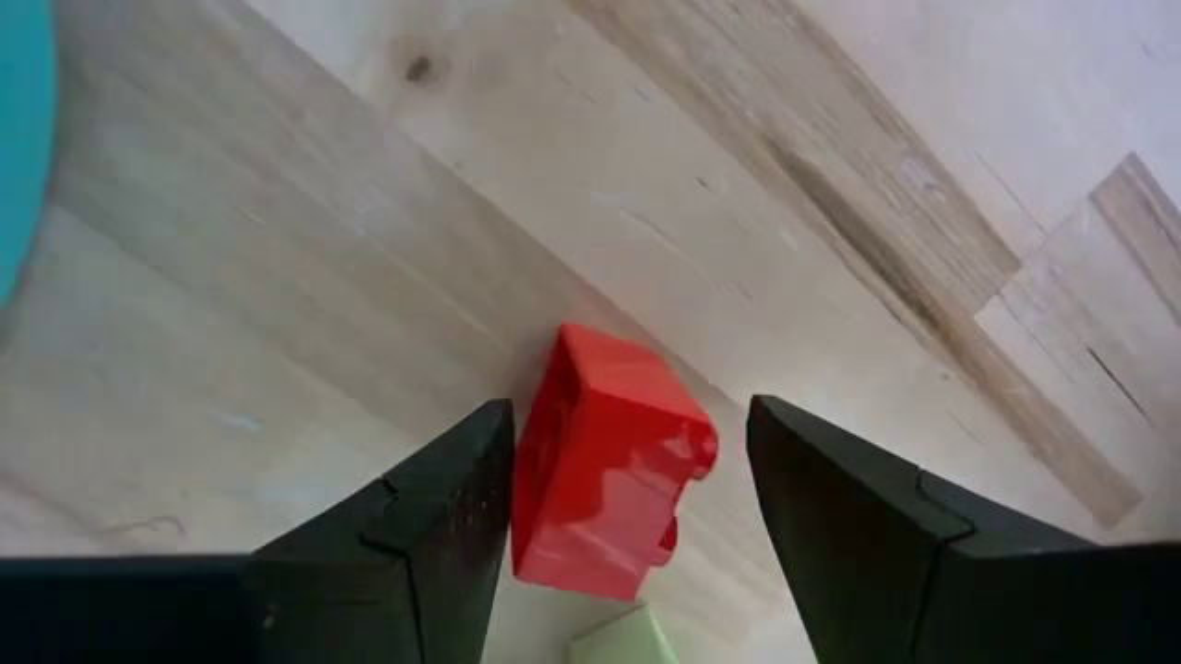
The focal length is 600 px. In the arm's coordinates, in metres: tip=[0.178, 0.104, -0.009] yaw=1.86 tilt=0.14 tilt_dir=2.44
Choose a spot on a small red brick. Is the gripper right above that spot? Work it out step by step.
Small red brick: at (606, 460)
Where the gripper would land: (645, 431)
Error right in the image ≈ -0.011 m
Error up in the image ≈ 0.008 m, after correcting for the viewing angle (in raw pixels, the point is below the landing spot)
Image right, in the arm's axes = (cos(yaw), sin(yaw)) = (cos(1.86), sin(1.86)) = (-0.285, 0.958)
Image up, in the arm's axes = (-sin(yaw), cos(yaw)) = (-0.958, -0.285)
Move = error right × image right + error up × image up = -0.011 × (-0.285, 0.958) + 0.008 × (-0.958, -0.285) = (-0.005, -0.013) m
Goal = tip + move = (0.178, 0.104) + (-0.005, -0.013) = (0.173, 0.091) m
Length of the move = √((-0.005)² + (-0.013)²) = 0.014 m
Lined up (within 0.02 m)? 0.014 < 0.02, so yes
